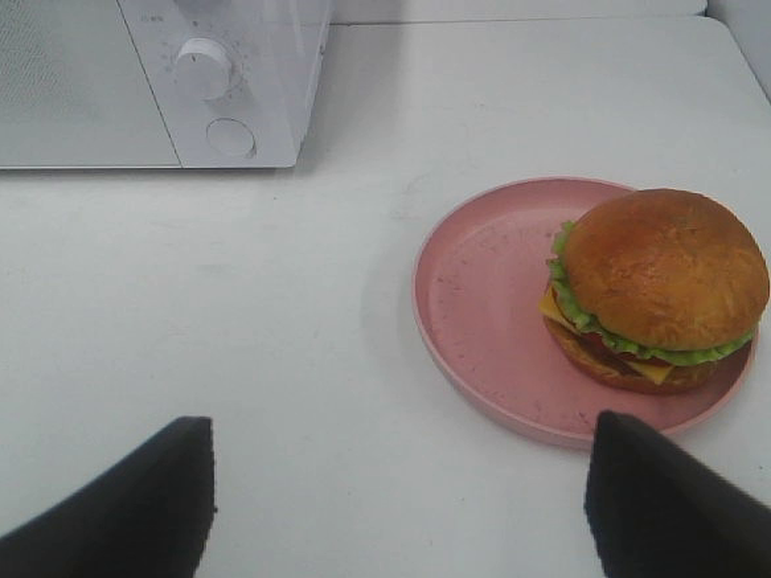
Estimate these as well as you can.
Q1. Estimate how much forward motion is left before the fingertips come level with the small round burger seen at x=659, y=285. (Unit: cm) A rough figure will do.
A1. 21 cm

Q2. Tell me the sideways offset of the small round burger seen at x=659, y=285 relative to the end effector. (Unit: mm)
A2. 133 mm to the right

